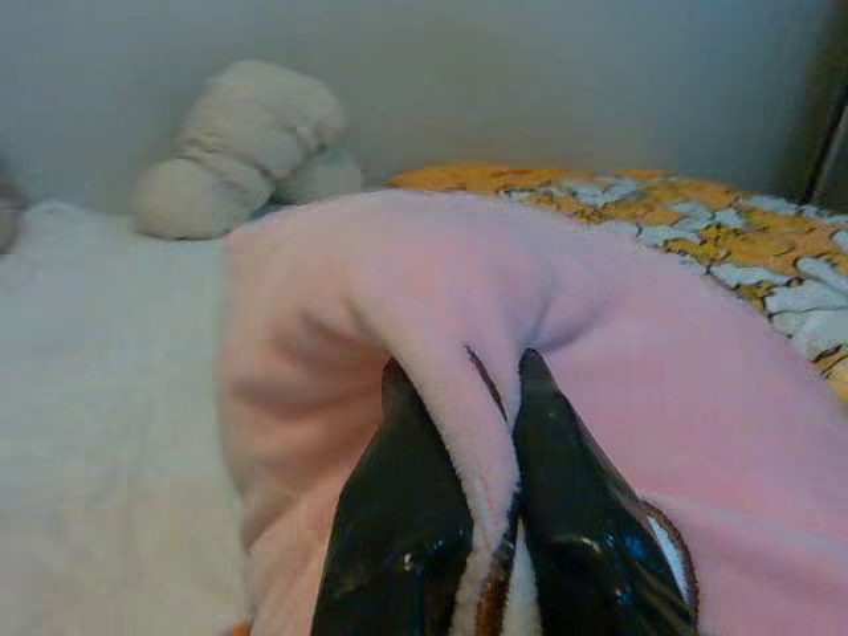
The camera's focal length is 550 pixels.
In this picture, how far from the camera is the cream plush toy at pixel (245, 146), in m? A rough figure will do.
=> 0.94 meters
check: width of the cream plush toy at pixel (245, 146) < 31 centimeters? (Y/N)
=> Y
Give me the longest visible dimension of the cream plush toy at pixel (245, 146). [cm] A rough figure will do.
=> 38 centimeters
